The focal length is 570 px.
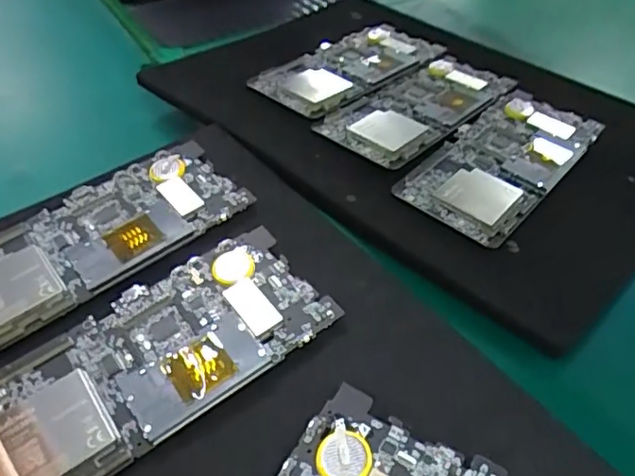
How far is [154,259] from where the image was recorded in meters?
0.282

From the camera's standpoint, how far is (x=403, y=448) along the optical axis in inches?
8.29

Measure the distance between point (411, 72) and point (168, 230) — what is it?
22.2 centimetres

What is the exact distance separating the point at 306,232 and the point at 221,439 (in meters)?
0.115

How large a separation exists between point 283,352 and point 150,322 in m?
0.063

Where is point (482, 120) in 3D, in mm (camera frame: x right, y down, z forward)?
(110, -78, 379)

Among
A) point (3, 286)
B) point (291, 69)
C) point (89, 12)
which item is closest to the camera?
point (3, 286)

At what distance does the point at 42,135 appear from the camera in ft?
2.254

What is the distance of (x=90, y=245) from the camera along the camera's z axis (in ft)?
0.955

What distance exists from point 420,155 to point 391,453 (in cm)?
19.8

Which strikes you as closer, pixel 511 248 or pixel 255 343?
pixel 255 343

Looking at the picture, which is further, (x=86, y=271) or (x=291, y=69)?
(x=291, y=69)

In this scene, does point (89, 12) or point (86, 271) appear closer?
point (86, 271)

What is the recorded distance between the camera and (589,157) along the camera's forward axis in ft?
1.174

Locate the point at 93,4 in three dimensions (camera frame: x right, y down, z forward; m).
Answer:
(-0.214, -0.223, 0.552)

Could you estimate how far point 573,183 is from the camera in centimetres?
34.5

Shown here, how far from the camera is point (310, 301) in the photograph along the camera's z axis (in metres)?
0.260

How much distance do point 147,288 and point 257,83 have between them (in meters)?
0.196

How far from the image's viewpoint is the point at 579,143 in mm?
365

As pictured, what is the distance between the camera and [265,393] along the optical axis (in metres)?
0.237

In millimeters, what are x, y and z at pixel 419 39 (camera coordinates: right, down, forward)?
(78, -153, 441)

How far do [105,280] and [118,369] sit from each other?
50 millimetres

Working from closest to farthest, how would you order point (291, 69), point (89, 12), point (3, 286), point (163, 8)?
point (3, 286), point (291, 69), point (163, 8), point (89, 12)
